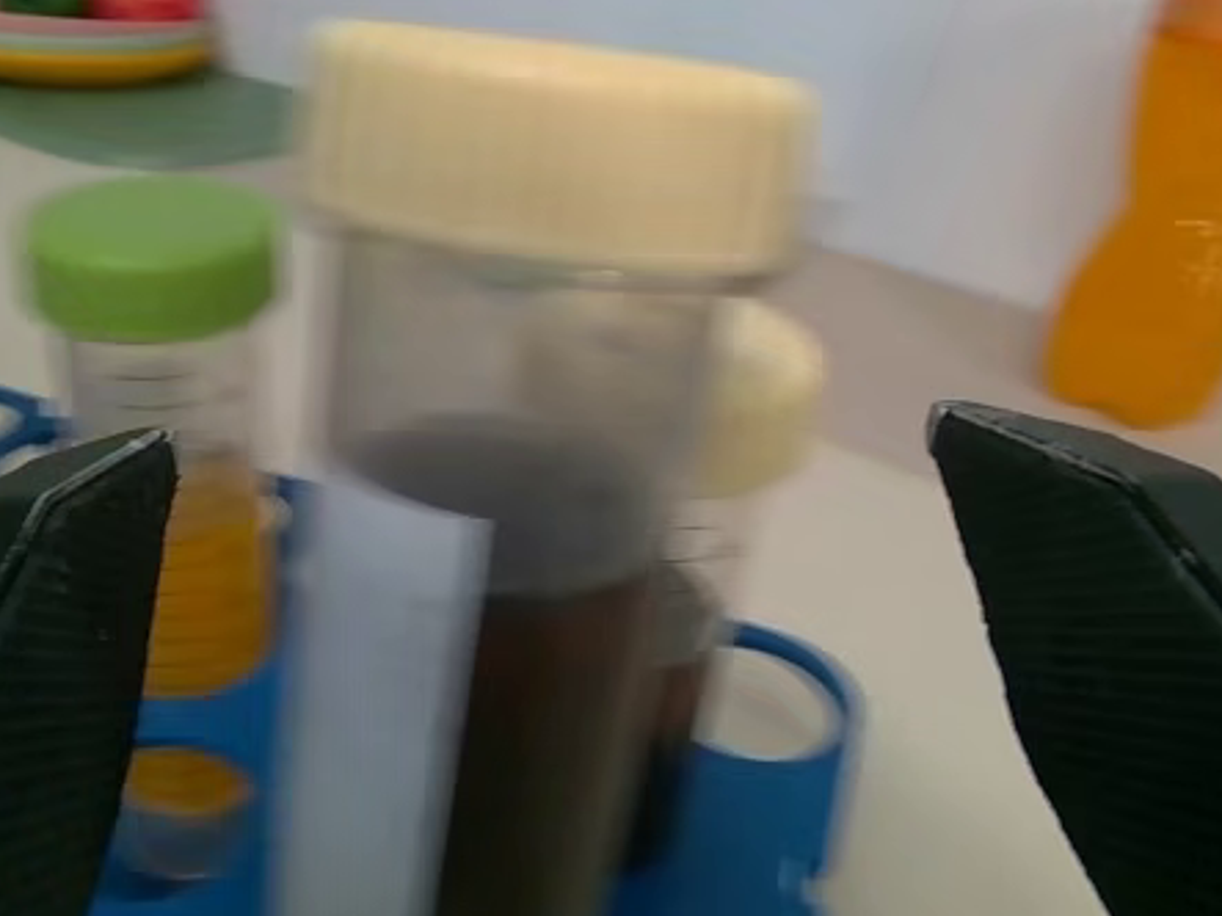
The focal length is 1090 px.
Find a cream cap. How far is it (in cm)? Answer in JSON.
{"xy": [464, 139], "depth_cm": 7.3}
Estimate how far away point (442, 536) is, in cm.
8.3
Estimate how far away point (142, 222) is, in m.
0.15
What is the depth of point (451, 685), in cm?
8.7
